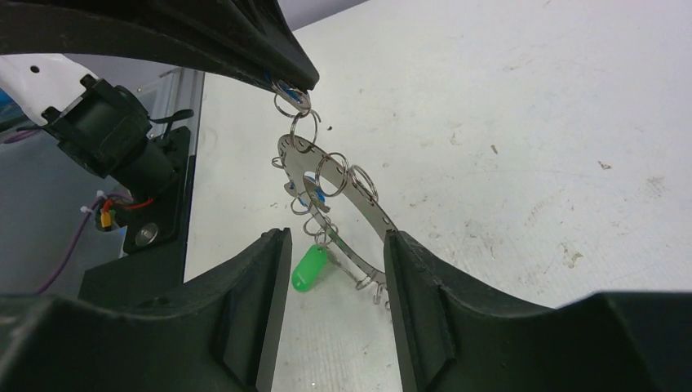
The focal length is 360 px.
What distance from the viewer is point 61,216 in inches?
19.64

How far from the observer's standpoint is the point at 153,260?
399 mm

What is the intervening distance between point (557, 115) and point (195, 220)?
411 mm

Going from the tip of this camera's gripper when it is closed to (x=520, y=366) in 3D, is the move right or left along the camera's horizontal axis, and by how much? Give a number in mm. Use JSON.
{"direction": "right", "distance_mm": 26}

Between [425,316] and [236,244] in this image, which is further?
[236,244]

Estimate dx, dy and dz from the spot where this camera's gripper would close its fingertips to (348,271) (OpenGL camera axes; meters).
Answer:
(0.007, -0.050, -0.171)

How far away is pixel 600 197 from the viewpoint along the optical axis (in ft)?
0.962

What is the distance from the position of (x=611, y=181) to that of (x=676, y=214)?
0.158ft

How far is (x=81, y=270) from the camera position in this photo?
42.3cm

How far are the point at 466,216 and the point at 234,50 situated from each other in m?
0.249

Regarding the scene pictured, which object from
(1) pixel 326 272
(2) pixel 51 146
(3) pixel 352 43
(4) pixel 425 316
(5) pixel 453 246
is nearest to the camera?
(4) pixel 425 316

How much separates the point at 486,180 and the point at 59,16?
1.054 ft

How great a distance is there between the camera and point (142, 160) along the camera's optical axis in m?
0.416

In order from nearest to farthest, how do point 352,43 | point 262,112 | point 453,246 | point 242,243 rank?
point 453,246
point 242,243
point 262,112
point 352,43

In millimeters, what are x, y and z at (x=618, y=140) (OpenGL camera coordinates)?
(251, 50, -318)

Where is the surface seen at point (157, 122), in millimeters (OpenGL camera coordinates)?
(-241, 95, -456)

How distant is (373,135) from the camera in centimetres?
41.3

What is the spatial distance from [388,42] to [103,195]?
18.06 inches

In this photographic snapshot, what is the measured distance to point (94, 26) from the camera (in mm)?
107

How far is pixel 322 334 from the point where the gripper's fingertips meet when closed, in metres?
0.177

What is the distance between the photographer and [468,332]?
0.055m

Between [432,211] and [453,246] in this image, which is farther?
[432,211]

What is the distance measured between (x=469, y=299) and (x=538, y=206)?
0.887 feet

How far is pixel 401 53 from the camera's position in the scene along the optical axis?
488 millimetres

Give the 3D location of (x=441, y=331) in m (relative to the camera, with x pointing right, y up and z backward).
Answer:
(0.019, -0.027, -0.069)

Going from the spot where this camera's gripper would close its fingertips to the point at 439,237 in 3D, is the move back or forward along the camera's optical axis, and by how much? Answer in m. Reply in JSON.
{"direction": "forward", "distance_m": 0.166}

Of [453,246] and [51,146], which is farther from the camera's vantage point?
[51,146]
